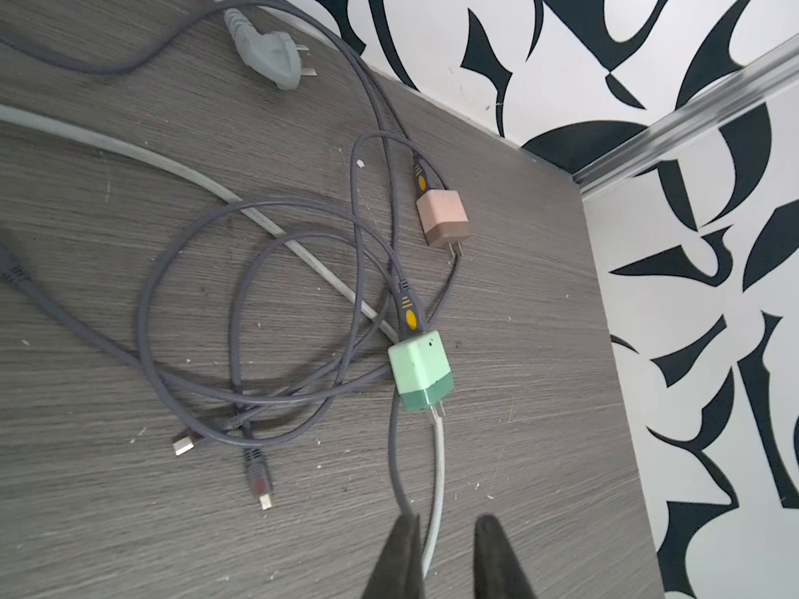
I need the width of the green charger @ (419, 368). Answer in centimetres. roughly 4.2 cm
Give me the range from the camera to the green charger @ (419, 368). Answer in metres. Maybe 0.280 m.
